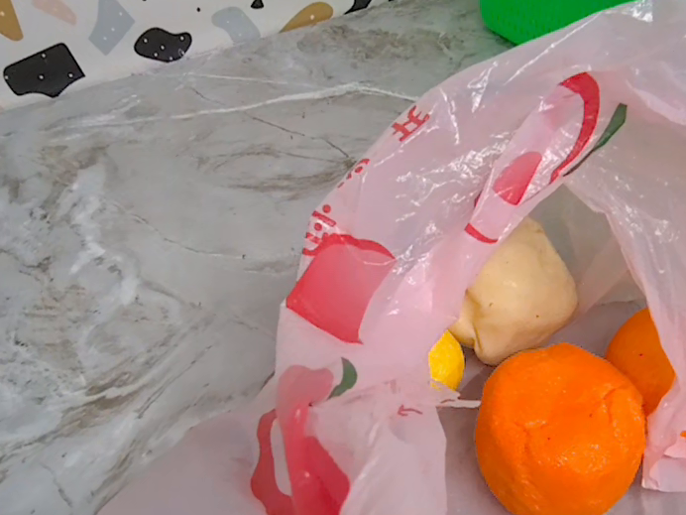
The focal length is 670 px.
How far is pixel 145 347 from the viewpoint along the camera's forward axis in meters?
0.370

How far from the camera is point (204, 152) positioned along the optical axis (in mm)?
503

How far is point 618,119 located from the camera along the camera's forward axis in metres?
0.187

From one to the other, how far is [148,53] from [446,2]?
273mm

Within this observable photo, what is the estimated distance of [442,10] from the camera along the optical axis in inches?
25.41

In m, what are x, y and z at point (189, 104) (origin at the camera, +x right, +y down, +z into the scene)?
(-0.116, -0.105, 0.553)

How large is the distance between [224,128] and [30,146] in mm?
140

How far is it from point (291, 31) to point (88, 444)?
0.414 meters

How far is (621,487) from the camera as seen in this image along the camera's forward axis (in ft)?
0.833

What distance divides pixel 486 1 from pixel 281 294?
0.322m

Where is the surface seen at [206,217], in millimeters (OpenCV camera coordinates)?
(-87, -20, 450)

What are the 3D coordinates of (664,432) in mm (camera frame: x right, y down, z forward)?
(136, 69, 266)

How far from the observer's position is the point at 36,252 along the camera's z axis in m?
0.435

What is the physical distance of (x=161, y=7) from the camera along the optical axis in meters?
0.619

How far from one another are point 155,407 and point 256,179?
184mm

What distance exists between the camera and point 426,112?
0.183 metres

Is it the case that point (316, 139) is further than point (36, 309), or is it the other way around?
point (316, 139)

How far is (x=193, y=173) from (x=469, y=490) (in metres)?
0.293

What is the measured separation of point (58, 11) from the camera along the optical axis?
0.584 metres
